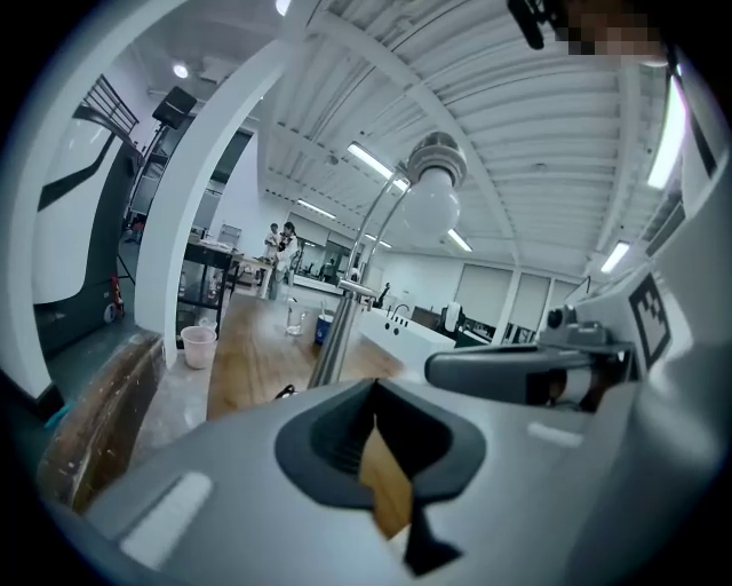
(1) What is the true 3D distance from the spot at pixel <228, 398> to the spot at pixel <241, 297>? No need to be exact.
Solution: around 67cm
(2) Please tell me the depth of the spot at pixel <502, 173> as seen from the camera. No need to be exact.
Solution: around 160cm
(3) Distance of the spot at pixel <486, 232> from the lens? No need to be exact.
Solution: around 320cm
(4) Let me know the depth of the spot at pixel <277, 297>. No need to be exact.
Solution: around 284cm
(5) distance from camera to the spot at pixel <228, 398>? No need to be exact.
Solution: around 21cm
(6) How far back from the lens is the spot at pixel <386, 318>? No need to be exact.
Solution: around 248cm
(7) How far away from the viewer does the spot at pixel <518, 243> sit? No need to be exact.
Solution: around 295cm
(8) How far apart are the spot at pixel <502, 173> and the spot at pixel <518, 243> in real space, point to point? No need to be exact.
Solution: around 209cm
